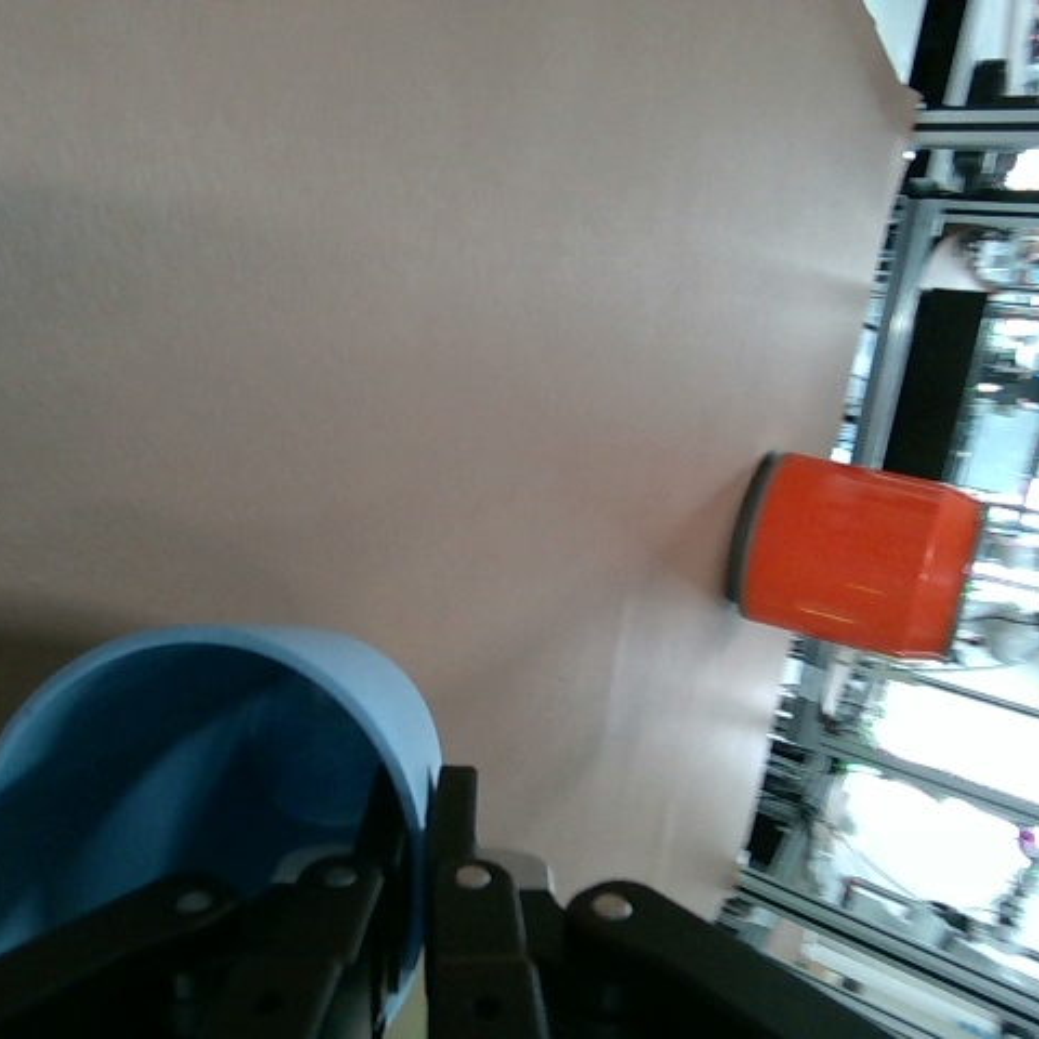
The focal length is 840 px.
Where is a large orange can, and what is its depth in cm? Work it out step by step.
Location: (849, 553)
Edge pixels: (831, 639), (873, 471)
Span in pixels = sqrt((873 - 831)**2 + (639 - 471)**2) = 173 px
Physical span ~ 16.4 cm
Distance = focal length * physical span / span in pixels = 840 * 16.4 / 173 = 79.6 cm
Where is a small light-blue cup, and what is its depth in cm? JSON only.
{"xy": [219, 752], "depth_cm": 21.2}
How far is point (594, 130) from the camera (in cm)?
39.8
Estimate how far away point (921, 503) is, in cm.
75.1
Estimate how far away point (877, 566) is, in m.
0.748
